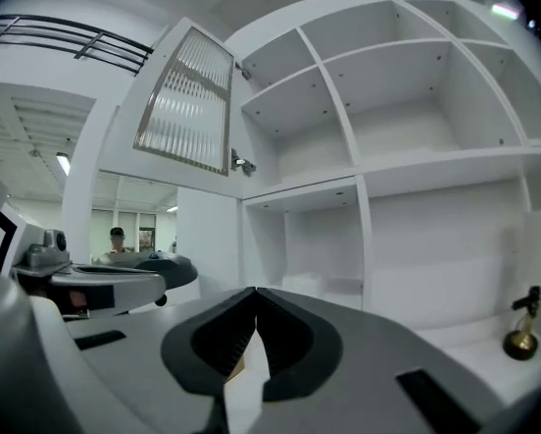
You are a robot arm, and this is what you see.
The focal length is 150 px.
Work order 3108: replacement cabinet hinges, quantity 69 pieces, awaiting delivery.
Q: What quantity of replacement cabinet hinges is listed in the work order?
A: The work order lists 69 pieces.
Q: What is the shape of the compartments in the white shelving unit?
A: The compartments are roughly rectangular.
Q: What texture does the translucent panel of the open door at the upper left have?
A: Ribbed, with vertical lines
Q: Compare the depth of the spot near x=318, y=284 and the spot at x=253, y=259; which is closer to the camera? Answer in a sentence.
A: Of the spot near x=318, y=284 and the spot at x=253, y=259, the one in front from the camera's view is the spot near x=318, y=284.
Q: Need depth of the spot at x=141, y=225 from the camera. [cm] Answer in a sentence.
A: The estimated depth of the spot at x=141, y=225 from the camera is 403.4 cm.
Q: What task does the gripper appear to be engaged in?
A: Possibly placing or retrieving items at shelves
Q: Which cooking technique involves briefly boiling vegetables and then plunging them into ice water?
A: Blanching
